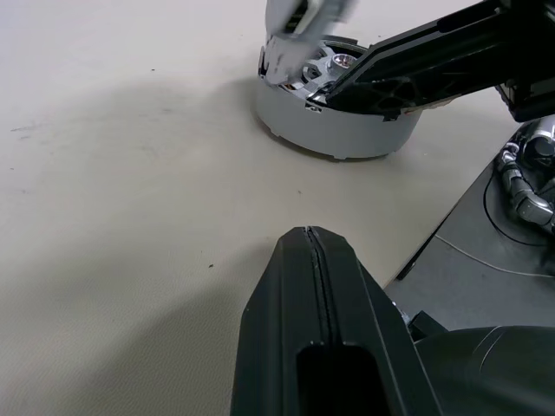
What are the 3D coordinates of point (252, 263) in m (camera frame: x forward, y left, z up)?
(0.128, 0.009, -0.020)

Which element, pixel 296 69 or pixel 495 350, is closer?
pixel 296 69

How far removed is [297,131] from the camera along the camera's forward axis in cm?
17.8

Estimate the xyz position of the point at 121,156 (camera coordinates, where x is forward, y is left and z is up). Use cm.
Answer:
(16.2, 7.4, 2.5)

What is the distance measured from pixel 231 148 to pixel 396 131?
0.282 ft

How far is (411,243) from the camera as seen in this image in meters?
0.152

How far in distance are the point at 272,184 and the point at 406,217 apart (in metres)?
0.066

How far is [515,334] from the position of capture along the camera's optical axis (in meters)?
0.325

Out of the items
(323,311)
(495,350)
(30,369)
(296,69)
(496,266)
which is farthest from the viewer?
(496,266)

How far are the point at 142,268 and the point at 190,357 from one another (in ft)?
0.122

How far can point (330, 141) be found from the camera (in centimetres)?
17.6

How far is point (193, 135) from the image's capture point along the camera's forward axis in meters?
0.181

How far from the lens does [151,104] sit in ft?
0.632

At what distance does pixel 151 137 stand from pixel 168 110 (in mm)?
25

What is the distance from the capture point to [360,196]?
169mm

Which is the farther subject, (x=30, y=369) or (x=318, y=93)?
(x=318, y=93)

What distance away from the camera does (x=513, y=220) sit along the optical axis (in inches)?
43.61

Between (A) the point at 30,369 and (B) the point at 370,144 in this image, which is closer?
(A) the point at 30,369

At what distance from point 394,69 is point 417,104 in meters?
0.021

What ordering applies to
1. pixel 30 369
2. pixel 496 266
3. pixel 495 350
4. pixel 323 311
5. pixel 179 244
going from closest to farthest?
1. pixel 323 311
2. pixel 30 369
3. pixel 179 244
4. pixel 495 350
5. pixel 496 266

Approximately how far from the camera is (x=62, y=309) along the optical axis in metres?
0.108

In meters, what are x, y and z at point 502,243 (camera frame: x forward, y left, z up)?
(1.043, -0.692, -0.108)

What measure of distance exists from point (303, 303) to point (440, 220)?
128mm
